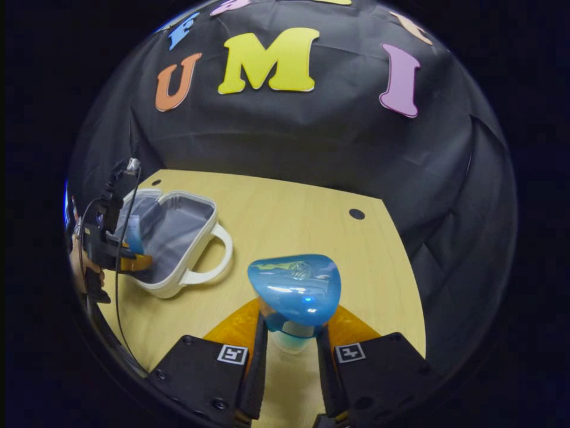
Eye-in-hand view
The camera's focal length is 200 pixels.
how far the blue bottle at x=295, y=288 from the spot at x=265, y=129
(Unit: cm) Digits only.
69.1
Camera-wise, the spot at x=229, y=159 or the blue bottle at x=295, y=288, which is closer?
blue bottle at x=295, y=288
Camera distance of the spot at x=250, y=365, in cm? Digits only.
5.7
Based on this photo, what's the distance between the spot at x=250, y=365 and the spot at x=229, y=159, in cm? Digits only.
79.3
